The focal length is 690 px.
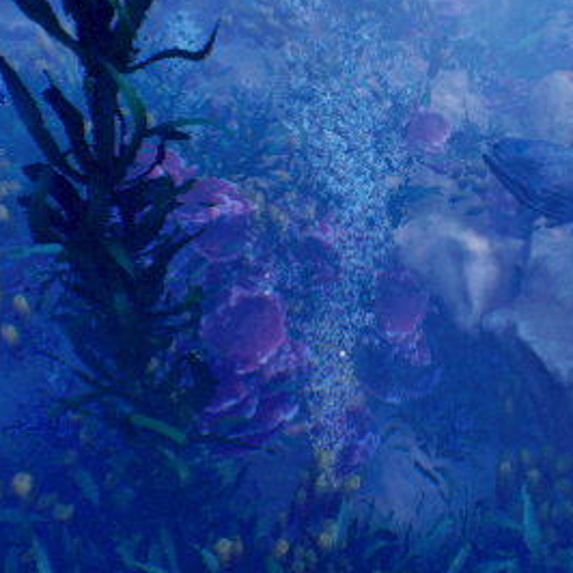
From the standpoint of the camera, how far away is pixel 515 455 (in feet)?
25.6

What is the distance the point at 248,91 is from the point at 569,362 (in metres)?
5.90

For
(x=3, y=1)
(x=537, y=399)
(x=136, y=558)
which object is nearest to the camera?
(x=136, y=558)

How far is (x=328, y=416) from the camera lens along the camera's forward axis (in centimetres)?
755

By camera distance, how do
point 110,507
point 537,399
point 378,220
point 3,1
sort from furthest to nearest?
point 3,1, point 378,220, point 537,399, point 110,507

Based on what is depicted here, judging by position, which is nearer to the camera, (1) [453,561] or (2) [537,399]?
(1) [453,561]

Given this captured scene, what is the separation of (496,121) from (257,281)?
5.57 meters

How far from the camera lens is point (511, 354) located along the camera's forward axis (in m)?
7.78

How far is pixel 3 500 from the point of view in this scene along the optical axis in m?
6.34

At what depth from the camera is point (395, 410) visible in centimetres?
814

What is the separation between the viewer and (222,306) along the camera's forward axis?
7.05 meters

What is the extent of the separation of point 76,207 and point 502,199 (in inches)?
263

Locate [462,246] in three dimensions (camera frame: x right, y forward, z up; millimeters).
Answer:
(2164, 8307, 490)

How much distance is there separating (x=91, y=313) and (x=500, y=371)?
16.7 feet

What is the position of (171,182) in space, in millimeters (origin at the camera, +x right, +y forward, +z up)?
(-637, 4084, 621)

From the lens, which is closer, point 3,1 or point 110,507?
point 110,507

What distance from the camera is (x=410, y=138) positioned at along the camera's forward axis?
31.3 ft

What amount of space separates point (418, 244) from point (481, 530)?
10.7 feet

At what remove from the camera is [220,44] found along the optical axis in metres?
10.3

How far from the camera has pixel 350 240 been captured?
8306mm

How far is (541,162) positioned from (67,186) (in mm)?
4521

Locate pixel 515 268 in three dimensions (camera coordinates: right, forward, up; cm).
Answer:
(279, 816, 22)

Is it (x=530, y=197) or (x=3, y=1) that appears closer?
(x=530, y=197)
